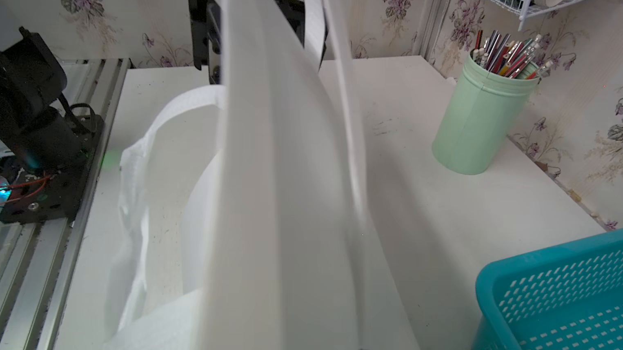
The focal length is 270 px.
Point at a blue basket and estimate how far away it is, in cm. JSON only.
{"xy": [606, 348], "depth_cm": 31.2}
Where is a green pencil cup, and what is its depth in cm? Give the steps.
Position in the image: (489, 98)
Edge pixels: (461, 173), (499, 76)
Size in pixels = √((499 − 461)² + (173 − 76)²) = 104 px
Real size ≈ 15.0 cm
Depth = focal length × real size ÷ size in pixels = 270 × 15.0 ÷ 104 = 38.9 cm
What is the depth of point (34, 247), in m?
0.316
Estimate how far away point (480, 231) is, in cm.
40.0
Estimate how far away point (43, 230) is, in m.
0.328
